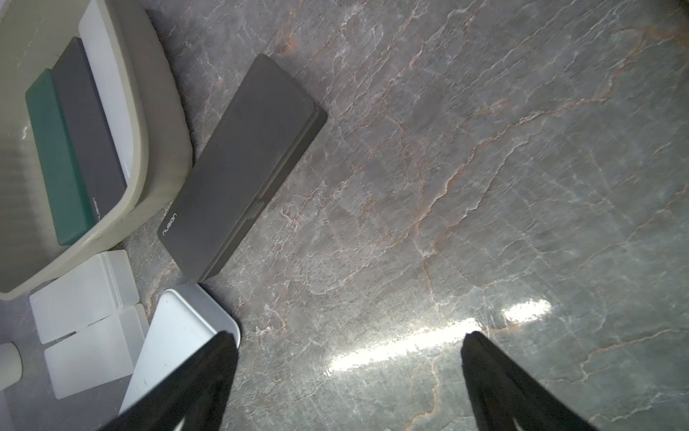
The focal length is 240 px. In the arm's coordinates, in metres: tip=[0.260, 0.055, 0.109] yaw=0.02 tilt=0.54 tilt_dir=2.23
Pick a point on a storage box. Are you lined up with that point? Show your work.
Storage box: pixel (149, 123)
Spot straight below the gripper: (390, 276)
Error right in the image ~ -0.199 m
Error up in the image ~ 0.116 m
Image right, in the arm's axes = (cos(yaw), sin(yaw)) = (cos(0.02), sin(0.02)) = (1.000, 0.020)
Image up, in the arm's axes = (-sin(yaw), cos(yaw)) = (-0.020, 1.000)
Move = error right * image right + error up * image up = -0.199 * (1.000, 0.020) + 0.116 * (-0.020, 1.000) = (-0.201, 0.112) m
New position = tip + move = (0.260, 0.055) + (-0.201, 0.112) = (0.059, 0.167) m
Distance to move = sqrt((-0.201)**2 + 0.112**2) = 0.230 m
Lined up (within 0.02 m)? 0.230 >= 0.02, so no
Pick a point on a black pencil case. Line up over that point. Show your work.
Black pencil case: pixel (246, 164)
Spot straight below the gripper: (390, 276)
Error right in the image ~ -0.114 m
Error up in the image ~ 0.082 m
Image right, in the arm's axes = (cos(yaw), sin(yaw)) = (cos(0.02), sin(0.02)) = (1.000, 0.020)
Image up, in the arm's axes = (-sin(yaw), cos(yaw)) = (-0.020, 1.000)
Move = error right * image right + error up * image up = -0.114 * (1.000, 0.020) + 0.082 * (-0.020, 1.000) = (-0.116, 0.080) m
New position = tip + move = (0.260, 0.055) + (-0.116, 0.080) = (0.144, 0.135) m
Distance to move = sqrt((-0.116)**2 + 0.080**2) = 0.141 m
Lined up to begin with (within 0.02 m)? 0.141 >= 0.02, so no
